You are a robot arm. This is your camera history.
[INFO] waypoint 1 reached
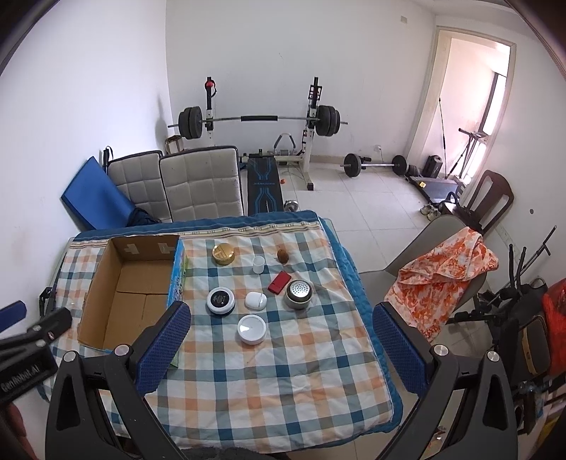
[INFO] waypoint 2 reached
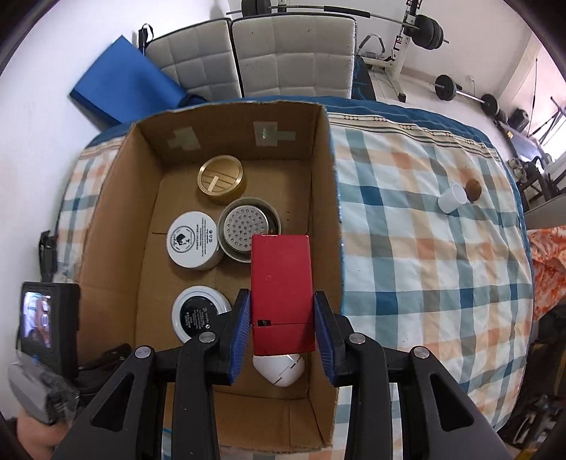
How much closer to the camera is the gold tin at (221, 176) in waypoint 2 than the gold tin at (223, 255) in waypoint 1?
36.4 centimetres.
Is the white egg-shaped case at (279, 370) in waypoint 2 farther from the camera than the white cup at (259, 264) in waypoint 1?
No.
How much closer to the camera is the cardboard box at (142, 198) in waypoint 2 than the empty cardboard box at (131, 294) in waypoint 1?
26.4 centimetres.
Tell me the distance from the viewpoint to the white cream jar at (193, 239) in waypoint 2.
Roughly 24.4 centimetres.
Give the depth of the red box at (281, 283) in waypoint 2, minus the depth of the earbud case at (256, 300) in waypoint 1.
-45.5 centimetres.
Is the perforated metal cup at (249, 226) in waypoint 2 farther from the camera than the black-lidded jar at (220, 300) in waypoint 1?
No.
